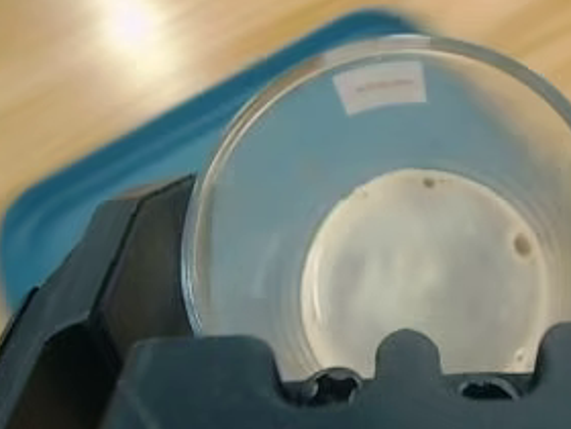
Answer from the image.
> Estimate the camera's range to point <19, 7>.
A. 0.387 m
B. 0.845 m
A
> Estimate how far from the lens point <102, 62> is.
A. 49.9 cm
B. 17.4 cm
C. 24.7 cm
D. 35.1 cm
D
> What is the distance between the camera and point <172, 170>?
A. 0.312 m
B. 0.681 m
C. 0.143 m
A
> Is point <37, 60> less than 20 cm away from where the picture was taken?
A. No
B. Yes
A
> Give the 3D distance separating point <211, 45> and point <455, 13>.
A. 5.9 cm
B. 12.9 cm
B
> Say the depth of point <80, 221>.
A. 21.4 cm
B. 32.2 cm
B
